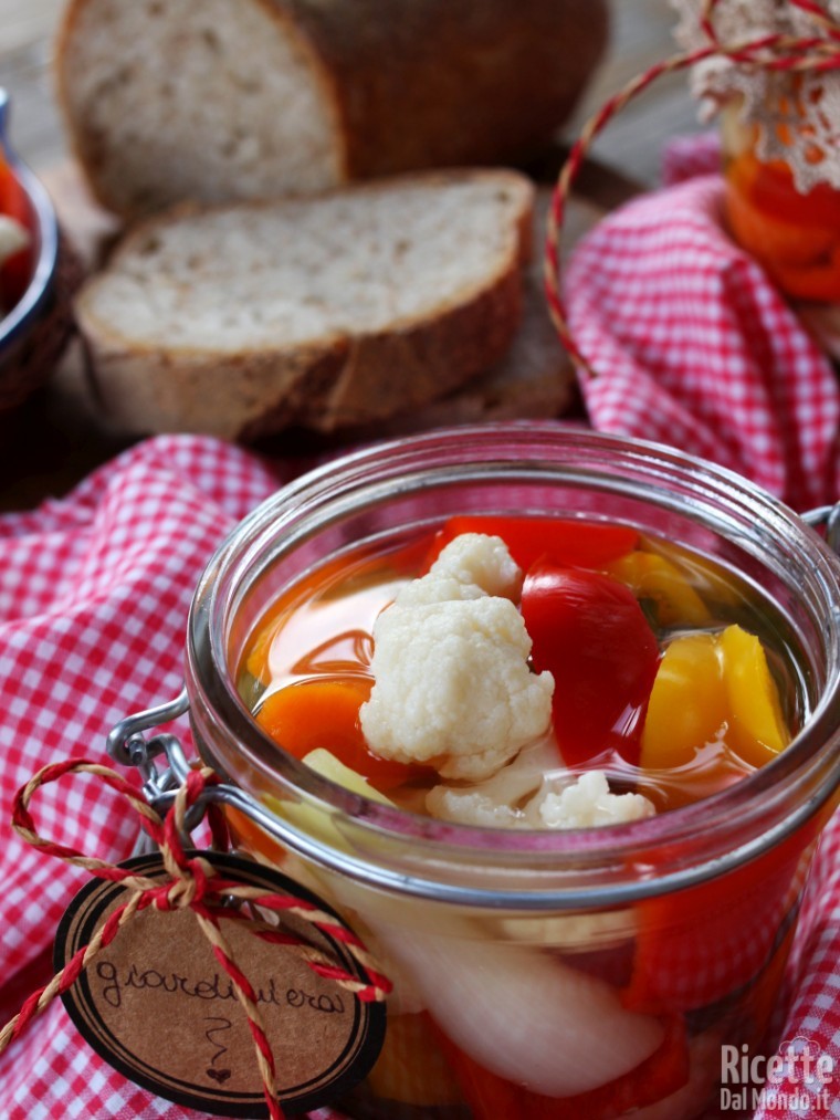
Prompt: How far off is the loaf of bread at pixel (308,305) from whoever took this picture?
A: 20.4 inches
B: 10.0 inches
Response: A

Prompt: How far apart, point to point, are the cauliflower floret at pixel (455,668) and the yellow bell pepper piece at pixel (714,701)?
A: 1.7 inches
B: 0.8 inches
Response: A

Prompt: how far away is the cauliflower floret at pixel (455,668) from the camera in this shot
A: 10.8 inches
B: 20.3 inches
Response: A

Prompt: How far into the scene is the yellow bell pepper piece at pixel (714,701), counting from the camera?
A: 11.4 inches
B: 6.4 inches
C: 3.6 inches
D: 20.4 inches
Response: A

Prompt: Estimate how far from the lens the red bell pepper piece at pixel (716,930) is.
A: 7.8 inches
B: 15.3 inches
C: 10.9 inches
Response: C

